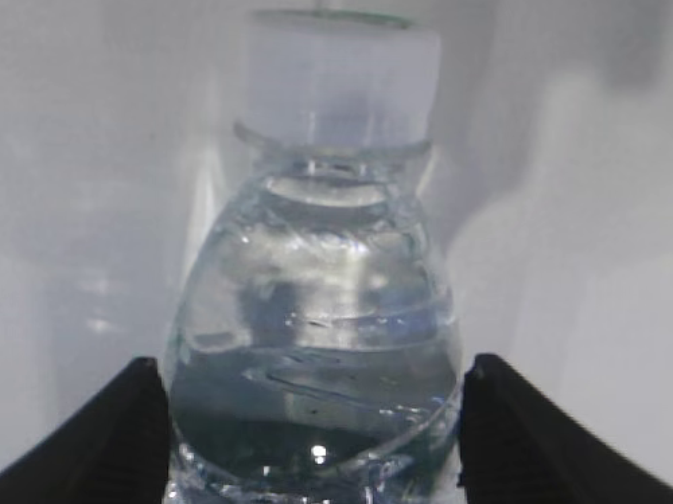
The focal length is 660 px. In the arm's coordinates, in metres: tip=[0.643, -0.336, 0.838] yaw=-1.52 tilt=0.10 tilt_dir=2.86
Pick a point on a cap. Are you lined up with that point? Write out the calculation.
Cap: pixel (339, 69)
Where the gripper would land: (311, 374)
Error right in the image ≈ 0.005 m
Error up in the image ≈ 0.047 m
Image right, in the arm's axes = (cos(yaw), sin(yaw)) = (cos(-1.52), sin(-1.52)) = (0.051, -0.999)
Image up, in the arm's axes = (-sin(yaw), cos(yaw)) = (0.999, 0.051)
Move = error right × image right + error up × image up = 0.005 × (0.051, -0.999) + 0.047 × (0.999, 0.051) = (0.047, -0.003) m
Goal = tip + move = (0.643, -0.336) + (0.047, -0.003) = (0.690, -0.339) m
Distance to move = √(0.047² + (-0.003)²) = 0.047 m
Lined up (within 0.02 m)? 0.047 ≥ 0.02, so no
